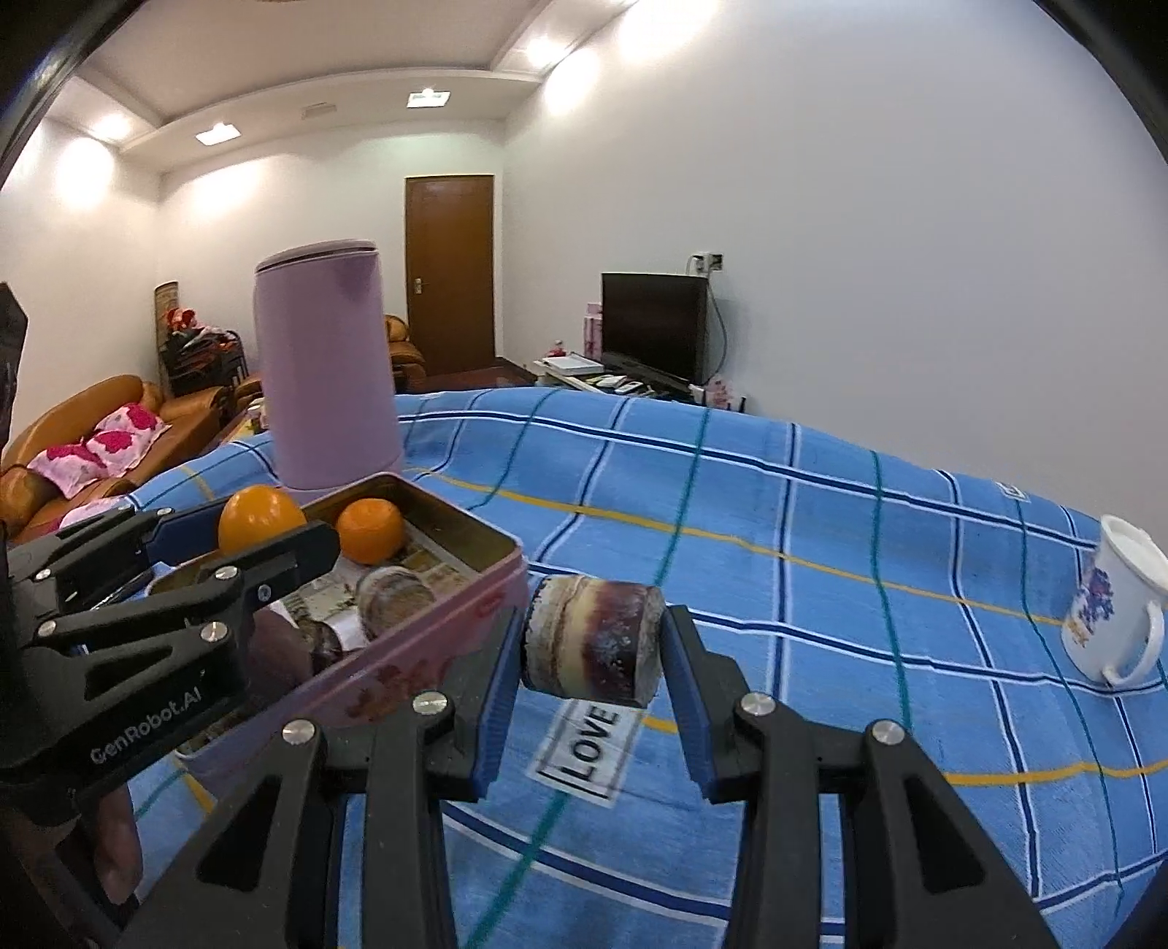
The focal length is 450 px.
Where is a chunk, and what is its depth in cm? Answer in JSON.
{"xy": [593, 639], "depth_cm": 10.7}
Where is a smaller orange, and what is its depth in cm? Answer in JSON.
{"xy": [371, 530], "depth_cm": 26.2}
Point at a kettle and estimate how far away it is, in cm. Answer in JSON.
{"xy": [325, 373], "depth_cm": 31.7}
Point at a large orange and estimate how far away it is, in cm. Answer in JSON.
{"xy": [261, 519], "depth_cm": 12.1}
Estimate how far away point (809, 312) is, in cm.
129.2
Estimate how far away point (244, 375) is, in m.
2.99
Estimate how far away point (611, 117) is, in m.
1.86
